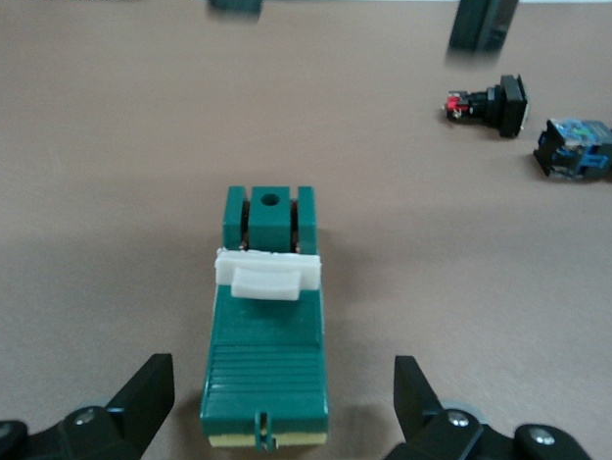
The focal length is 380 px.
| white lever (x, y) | (269, 275) |
